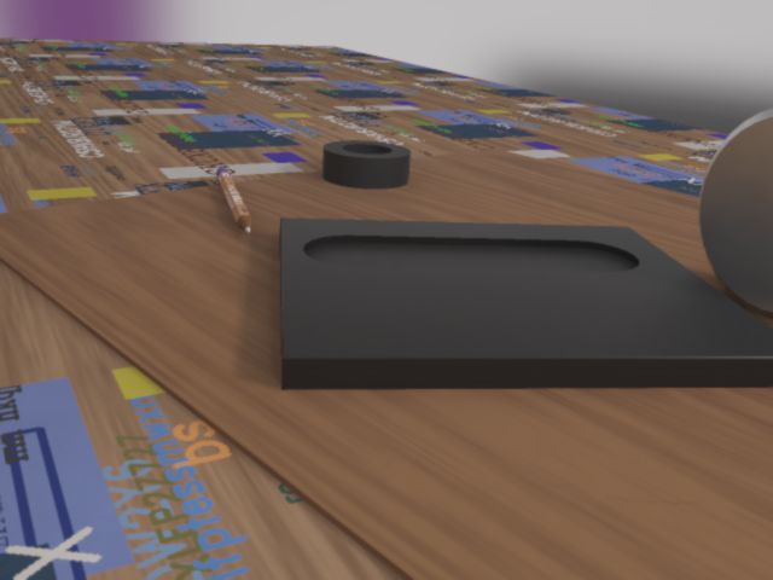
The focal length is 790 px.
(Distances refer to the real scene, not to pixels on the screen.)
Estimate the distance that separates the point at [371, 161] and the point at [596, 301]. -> Approx. 21.5 cm
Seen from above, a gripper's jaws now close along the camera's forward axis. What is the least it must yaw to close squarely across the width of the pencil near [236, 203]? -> Approx. 73°
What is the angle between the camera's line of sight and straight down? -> Approx. 69°
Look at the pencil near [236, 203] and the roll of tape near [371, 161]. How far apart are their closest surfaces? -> Approx. 5.8 cm
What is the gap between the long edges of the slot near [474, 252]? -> Approx. 4.3 cm
